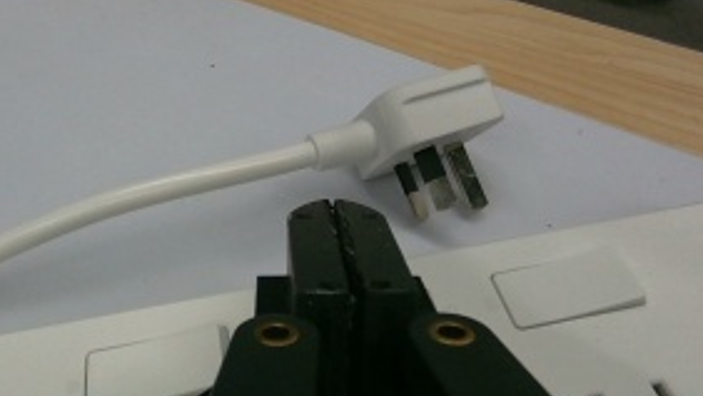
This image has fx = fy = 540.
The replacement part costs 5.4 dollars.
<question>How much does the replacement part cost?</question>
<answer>5.4 dollars</answer>
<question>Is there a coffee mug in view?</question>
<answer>No, there is no coffee mug in view.</answer>
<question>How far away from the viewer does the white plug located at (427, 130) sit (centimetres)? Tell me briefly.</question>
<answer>14.2 cm, roughly.</answer>
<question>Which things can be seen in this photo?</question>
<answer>White plug with cable, white power strip, black gripper, light wood surface</answer>
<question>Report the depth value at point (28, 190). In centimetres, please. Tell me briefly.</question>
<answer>Roughly 16.2 cm from the viewpoint.</answer>
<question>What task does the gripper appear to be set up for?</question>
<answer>Plugging in a power plug</answer>
